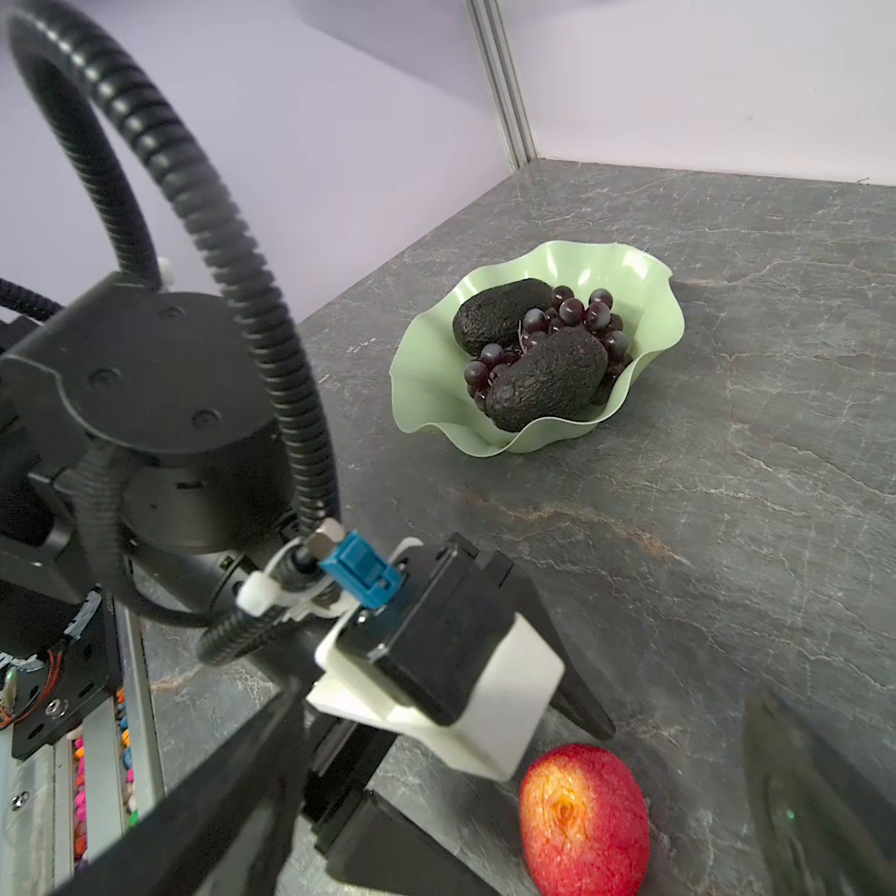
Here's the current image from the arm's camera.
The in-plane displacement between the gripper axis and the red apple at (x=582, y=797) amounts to 0.025m to the right and 0.113m down.
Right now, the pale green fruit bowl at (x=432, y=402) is 0.311m from the gripper tips.
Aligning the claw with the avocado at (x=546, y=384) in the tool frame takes 0.021m to the right and 0.032m down.
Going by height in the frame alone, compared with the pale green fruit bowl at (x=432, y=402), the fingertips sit lower.
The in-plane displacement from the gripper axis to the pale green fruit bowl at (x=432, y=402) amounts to 0.064m to the left and 0.069m down.
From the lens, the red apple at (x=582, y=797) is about 0.189m away.
